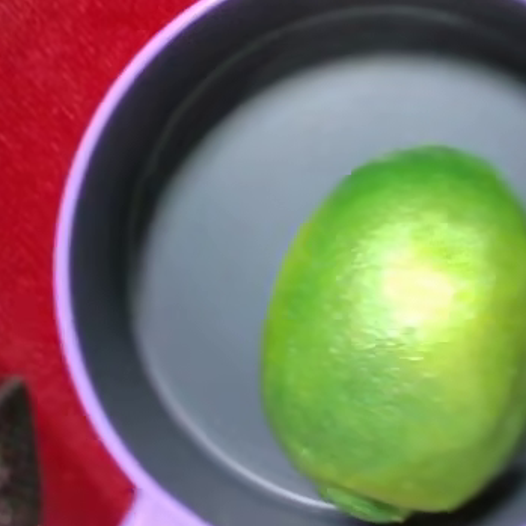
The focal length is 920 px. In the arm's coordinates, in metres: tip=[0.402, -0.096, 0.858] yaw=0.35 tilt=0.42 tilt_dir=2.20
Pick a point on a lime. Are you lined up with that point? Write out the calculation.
Lime: at (404, 326)
Where the gripper would land: (395, 352)
Offset right in the image ~ 0.002 m
Offset up in the image ~ 0.006 m
Image right, in the arm's axes = (cos(yaw), sin(yaw)) = (cos(0.35), sin(0.35)) = (0.939, 0.343)
Image up, in the arm's axes = (-sin(yaw), cos(yaw)) = (-0.343, 0.939)
Move = offset right * image right + offset up * image up = 0.002 * (0.939, 0.343) + 0.006 * (-0.343, 0.939) = (0.000, 0.006) m
Goal = tip + move = (0.402, -0.096) + (0.000, 0.006) = (0.402, -0.090) m
Distance to move = sqrt(0.000**2 + 0.006**2) = 0.006 m
Lined up (within 0.02 m)? 0.006 < 0.02, so yes
